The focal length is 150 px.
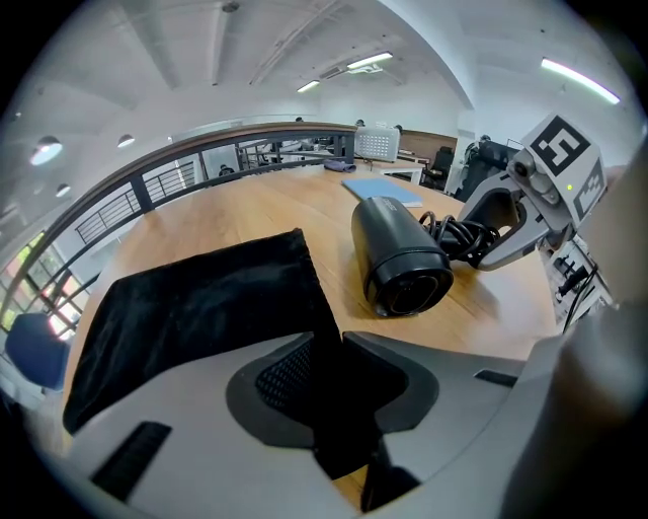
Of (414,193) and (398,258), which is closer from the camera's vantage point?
(398,258)

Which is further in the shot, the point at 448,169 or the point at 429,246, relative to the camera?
the point at 448,169

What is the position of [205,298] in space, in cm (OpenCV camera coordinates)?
(-12.4, 4.3, 13.3)

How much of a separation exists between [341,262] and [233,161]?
19.993 feet

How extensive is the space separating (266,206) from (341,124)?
92.3 cm

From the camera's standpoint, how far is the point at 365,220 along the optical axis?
0.141 metres

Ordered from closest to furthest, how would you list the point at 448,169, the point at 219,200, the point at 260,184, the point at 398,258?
the point at 398,258
the point at 219,200
the point at 260,184
the point at 448,169

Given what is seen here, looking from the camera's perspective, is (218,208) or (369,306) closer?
(369,306)

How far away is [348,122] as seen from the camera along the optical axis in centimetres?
385.0

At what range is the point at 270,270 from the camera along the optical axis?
0.163 meters

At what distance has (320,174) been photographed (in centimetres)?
56.4

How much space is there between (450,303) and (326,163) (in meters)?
0.722

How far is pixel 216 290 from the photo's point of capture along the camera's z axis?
14.1cm

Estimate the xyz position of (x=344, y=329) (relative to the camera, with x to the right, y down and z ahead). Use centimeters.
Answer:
(1.7, 6.1, 12.1)

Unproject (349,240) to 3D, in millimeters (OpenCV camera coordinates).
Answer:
(36, -24, 218)

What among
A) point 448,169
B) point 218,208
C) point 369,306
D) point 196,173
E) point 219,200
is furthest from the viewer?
point 196,173

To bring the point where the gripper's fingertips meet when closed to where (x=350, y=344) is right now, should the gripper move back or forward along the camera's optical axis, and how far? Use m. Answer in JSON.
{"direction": "back", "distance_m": 0.023}

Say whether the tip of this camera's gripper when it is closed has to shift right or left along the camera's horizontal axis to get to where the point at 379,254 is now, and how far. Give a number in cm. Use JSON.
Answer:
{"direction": "right", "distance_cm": 3.6}

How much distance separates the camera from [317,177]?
0.520 m

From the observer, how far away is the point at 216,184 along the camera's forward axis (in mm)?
648

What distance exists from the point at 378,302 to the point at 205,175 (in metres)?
5.761

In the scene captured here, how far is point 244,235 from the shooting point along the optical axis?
9.12 inches

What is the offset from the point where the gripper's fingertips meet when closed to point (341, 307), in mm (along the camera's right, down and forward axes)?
(8, -7, 28)

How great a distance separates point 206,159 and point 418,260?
6.179m

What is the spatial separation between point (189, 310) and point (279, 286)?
0.325ft

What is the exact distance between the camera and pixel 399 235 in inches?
4.55

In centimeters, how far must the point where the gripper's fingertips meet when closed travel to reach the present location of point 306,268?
7.6
